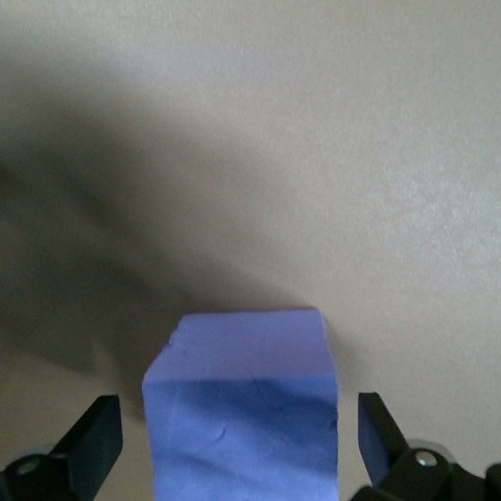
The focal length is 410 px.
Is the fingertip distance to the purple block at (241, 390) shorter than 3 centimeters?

no

